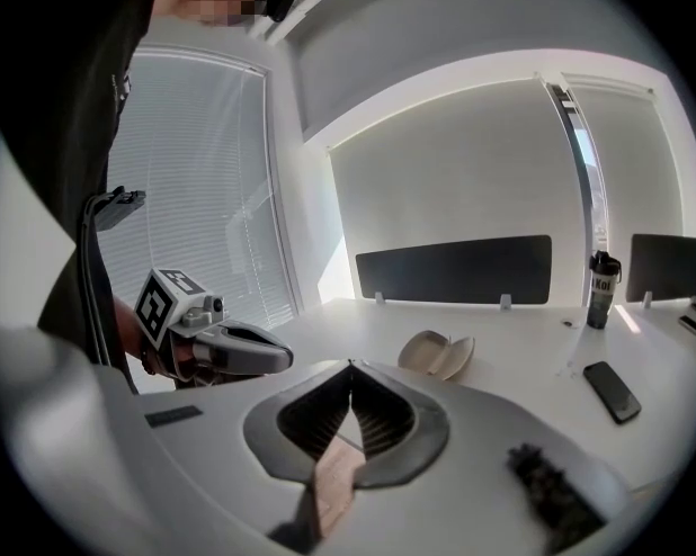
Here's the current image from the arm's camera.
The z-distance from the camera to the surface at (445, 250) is 0.581 m.
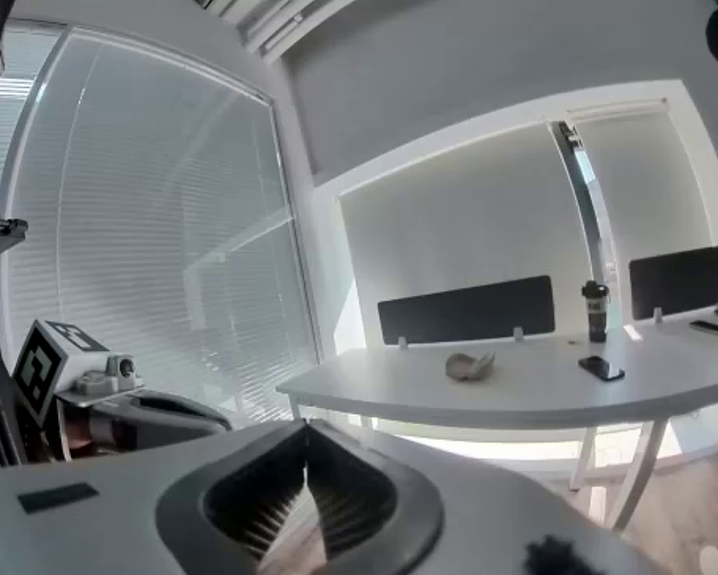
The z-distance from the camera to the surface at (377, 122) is 1.309 m.
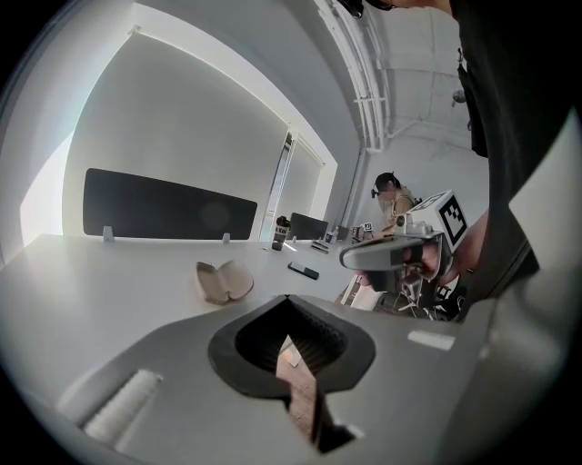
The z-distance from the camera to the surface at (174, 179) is 0.561 m.
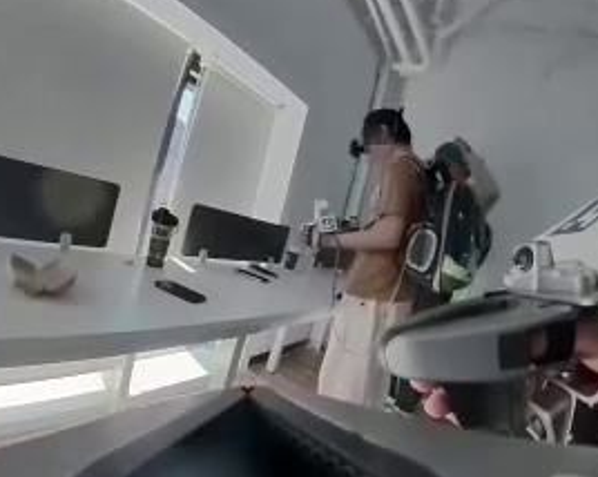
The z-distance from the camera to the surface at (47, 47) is 0.897 m.
